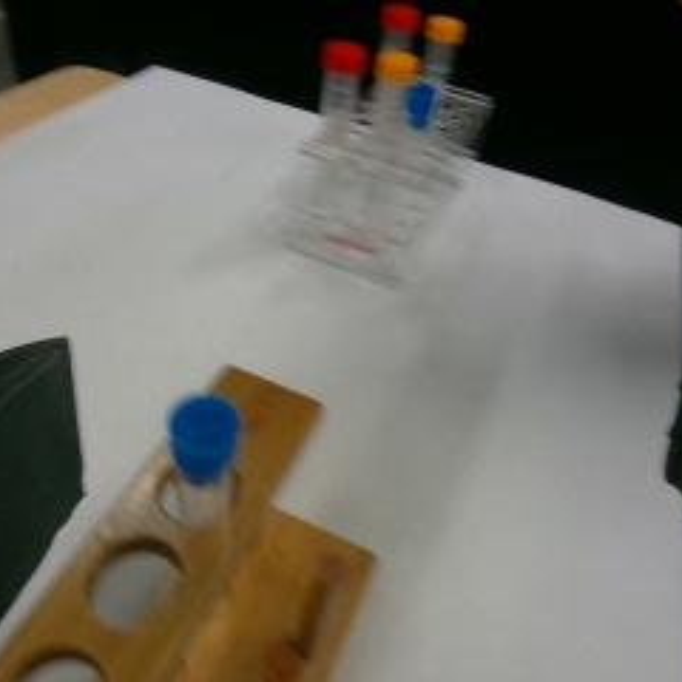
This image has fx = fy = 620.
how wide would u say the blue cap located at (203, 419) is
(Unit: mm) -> About 14 mm.
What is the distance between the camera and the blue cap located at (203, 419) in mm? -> About 139 mm.
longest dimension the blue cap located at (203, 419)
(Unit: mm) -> About 20 mm.
